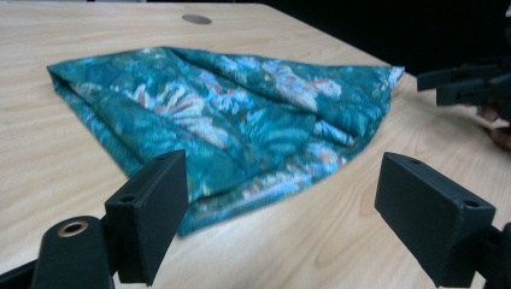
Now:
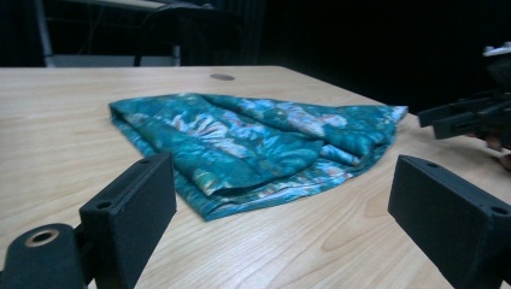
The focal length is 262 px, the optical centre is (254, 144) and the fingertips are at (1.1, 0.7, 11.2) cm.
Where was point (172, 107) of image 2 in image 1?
[134, 73]
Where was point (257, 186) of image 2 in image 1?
[241, 182]
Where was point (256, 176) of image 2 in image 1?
[240, 173]
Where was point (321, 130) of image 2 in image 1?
[314, 104]
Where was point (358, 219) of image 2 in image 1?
[353, 219]
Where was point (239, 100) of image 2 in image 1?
[218, 58]
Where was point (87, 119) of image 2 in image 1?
[21, 86]
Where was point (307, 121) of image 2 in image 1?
[298, 89]
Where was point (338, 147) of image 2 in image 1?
[331, 124]
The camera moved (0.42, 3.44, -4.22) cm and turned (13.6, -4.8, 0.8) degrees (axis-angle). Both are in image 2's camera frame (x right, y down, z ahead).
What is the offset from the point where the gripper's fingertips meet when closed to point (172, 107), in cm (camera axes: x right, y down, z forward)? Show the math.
In image 1: (134, 73)
Lens distortion: small
Without the rotation = (134, 73) rotated by (-13.6, 4.8, -0.8) degrees = (163, 140)
Disparity in y = 140 - 107 = 33 px
Pixels from centre = 140 - 144 = -4 px
Depth = (focal length * move down - pixels from centre * move ahead) / disparity = (262 * 3.44 - (-4) * (-4.22)) / 33 = (901.28 - 16.88) / 33 = 884.4 / 33 = 26.8 cm
Right of the camera = (x - centre x) * depth / focal length = (172 - 254) * 26.8 / 262 = -8.4 cm
Down from the camera = (y - centre y) * depth / focal length = (107 - 144) * 26.8 / 262 = -3.8 cm
Offset = (right, down, depth) - fingertips = (-8.4, -3.8, 26.8) - (1.1, 0.7, 11.2) = (-9.5, -4.5, 15.6) cm
Is that point where the fingertips would close? no
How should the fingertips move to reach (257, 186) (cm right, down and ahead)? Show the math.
In image 1: (241, 182)
Lens distortion: small
Without the rotation = (241, 182) rotated by (-13.6, 4.8, -0.8) degrees = (264, 249)
Disparity in y = 249 - 186 = 63 px
Pixels from centre = 249 - 144 = 105 px
Depth = (focal length * move down - pixels from centre * move ahead) / disparity = (262 * 3.44 - 105 * (-4.22)) / 63 = (901.28 - (-443.1)) / 63 = 1344.38 / 63 = 21.3 cm
Right of the camera = (x - centre x) * depth / focal length = (257 - 254) * 21.3 / 262 = 0.2 cm
Down from the camera = (y - centre y) * depth / focal length = (186 - 144) * 21.3 / 262 = 3.4 cm
Offset = (right, down, depth) - fingertips = (0.2, 3.4, 21.3) - (1.1, 0.7, 11.2) = (-0.9, 2.7, 10.1) cm
Is that point where the fingertips would close? no
